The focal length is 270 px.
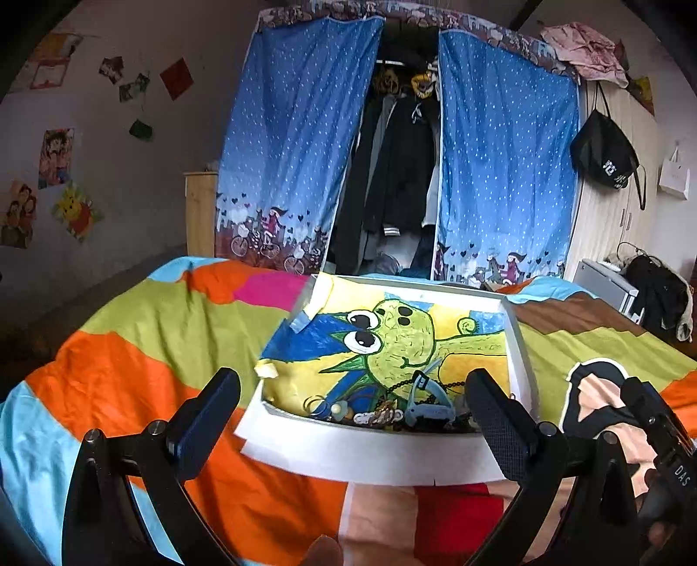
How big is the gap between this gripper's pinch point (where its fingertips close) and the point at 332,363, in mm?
240

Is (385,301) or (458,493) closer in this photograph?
(458,493)

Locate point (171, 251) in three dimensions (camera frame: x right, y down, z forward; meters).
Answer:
(-1.589, -0.370, 1.983)

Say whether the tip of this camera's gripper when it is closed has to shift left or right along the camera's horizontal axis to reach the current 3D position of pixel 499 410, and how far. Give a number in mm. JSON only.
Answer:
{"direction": "right", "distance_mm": 51}

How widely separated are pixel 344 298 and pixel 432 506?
1.123 feet

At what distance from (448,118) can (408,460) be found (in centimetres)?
107.6

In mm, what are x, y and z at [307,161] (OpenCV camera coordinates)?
(-172, -534, 984)

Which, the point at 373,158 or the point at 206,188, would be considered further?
the point at 206,188

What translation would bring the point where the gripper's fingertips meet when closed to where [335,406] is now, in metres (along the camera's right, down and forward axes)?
(-0.017, 0.095, 0.157)

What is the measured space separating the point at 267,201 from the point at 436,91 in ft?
2.918

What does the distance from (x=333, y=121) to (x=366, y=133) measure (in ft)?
0.461

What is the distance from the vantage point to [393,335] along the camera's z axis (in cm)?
39.9

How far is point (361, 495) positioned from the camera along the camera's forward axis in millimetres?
231

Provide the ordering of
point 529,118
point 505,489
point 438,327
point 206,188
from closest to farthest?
point 505,489 < point 438,327 < point 529,118 < point 206,188

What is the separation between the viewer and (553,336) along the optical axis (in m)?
0.404

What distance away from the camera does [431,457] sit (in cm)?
26.1

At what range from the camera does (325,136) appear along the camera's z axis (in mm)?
926

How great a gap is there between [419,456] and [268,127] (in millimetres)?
1243

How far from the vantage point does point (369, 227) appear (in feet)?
3.616

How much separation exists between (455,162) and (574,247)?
730mm

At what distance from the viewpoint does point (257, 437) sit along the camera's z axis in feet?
0.888

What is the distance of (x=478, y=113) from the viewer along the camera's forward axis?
31.50 inches

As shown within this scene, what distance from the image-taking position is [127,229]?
4.808 ft

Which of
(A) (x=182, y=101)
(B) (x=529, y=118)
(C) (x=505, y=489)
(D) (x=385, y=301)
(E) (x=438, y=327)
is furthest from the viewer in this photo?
(A) (x=182, y=101)

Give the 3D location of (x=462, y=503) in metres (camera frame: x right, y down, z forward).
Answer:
(0.130, 0.243, 0.217)

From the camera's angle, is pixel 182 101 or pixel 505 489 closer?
pixel 505 489

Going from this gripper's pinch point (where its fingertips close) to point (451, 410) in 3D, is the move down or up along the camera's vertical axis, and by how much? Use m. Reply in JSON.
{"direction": "down", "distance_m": 0.098}
